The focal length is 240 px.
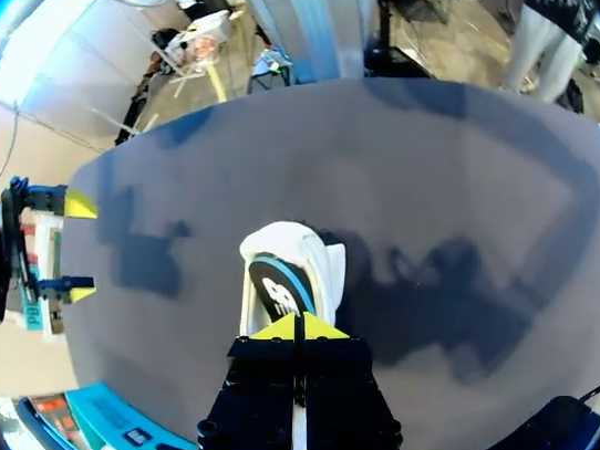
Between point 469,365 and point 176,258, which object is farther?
point 176,258

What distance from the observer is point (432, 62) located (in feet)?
3.397

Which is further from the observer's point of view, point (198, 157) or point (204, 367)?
point (198, 157)

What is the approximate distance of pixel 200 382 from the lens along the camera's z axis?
11.09 inches

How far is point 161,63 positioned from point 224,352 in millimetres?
2578

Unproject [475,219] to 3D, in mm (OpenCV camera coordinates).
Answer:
(214, -7, 228)

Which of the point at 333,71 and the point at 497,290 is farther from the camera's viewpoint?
the point at 333,71

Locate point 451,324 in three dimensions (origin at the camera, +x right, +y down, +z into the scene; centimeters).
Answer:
(17.8, 11.7, 21.5)

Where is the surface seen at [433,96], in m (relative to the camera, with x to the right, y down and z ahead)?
(0.195, -0.188, 0.264)

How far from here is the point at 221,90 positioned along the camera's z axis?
1.412 m

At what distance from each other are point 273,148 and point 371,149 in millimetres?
132

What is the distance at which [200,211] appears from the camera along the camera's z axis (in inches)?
12.83

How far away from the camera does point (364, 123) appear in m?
0.285

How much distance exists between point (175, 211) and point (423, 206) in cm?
35.9

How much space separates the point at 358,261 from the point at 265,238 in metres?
0.129

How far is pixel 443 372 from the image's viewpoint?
0.672 ft

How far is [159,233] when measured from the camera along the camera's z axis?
0.343 meters

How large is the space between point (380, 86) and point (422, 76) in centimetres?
64.5

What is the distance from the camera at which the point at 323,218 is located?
0.277m

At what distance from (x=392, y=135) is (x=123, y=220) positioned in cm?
50.6

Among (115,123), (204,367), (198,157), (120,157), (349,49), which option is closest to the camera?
(204,367)

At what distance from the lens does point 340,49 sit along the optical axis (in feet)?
1.639

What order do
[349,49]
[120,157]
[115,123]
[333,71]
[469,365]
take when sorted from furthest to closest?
[115,123], [333,71], [349,49], [120,157], [469,365]
